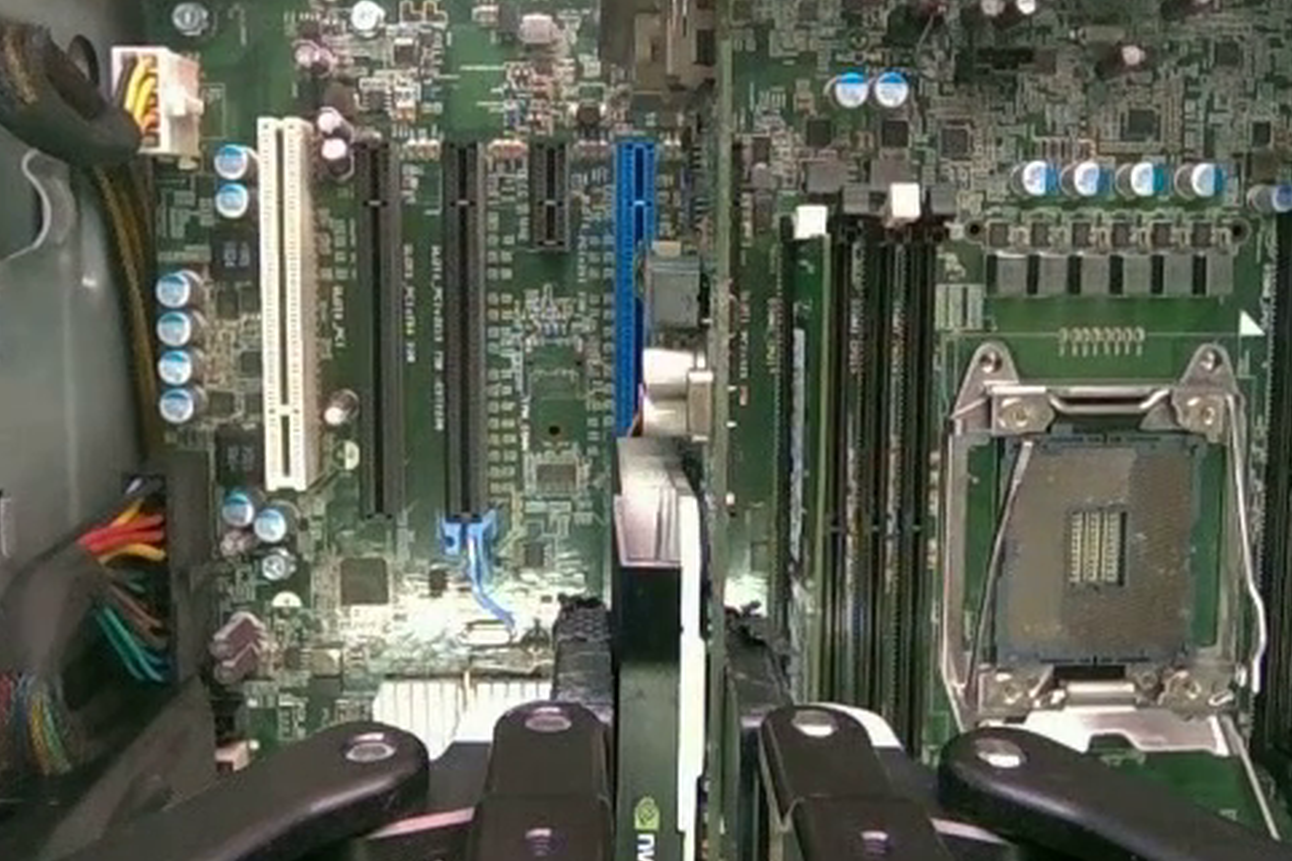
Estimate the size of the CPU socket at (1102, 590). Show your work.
Physical span ≈ 8.6 cm
Endpoints: (1099, 733), (1107, 384)
Span in pixels = √((1107 − 1099)² + (733 − 384)²) = 349 px
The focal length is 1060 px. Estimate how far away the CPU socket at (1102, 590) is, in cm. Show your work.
Depth = focal length × physical span ÷ span in pixels = 1060 × 8.6 ÷ 349 = 26.1 cm
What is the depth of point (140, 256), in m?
0.248
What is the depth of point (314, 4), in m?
0.249
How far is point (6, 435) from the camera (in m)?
0.203
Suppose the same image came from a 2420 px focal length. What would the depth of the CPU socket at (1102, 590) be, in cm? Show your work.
Depth = focal length × physical span ÷ span in pixels = 2420 × 8.6 ÷ 349 = 59.6 cm
